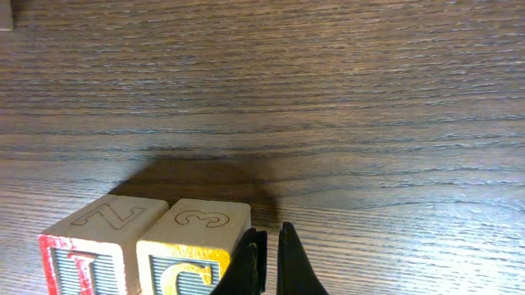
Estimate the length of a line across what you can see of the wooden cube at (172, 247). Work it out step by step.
Real size ≈ 3.1 cm
Endpoints: (137, 247), (235, 247)
Size in the image = 235 - 137 = 98 px
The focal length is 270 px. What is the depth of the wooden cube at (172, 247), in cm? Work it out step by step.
Distance = focal length * real size / size in the image = 270 * 3.1 / 98 = 8.5 cm
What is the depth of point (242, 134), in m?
0.097
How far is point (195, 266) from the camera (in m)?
0.080
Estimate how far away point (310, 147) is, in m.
0.094
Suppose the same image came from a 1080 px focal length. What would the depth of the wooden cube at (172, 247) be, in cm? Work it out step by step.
Distance = focal length * real size / size in the image = 1080 * 3.1 / 98 = 34.2 cm
